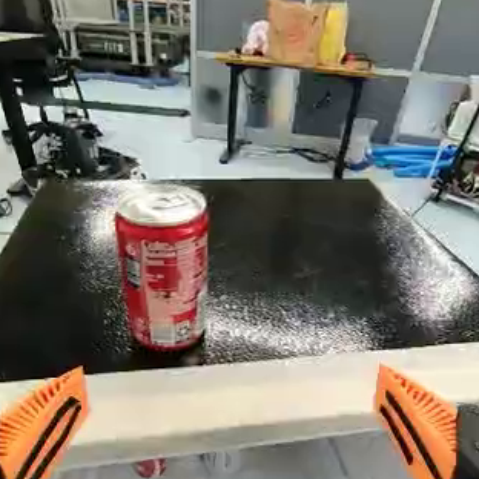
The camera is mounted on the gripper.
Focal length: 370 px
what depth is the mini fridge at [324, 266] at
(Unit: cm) About 36.8 cm
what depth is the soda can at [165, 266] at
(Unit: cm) About 21.9 cm
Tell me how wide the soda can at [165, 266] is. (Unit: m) About 0.056 m
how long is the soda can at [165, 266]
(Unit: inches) About 4.5 in
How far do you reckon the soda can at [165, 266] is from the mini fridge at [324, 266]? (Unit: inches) About 7.9 in
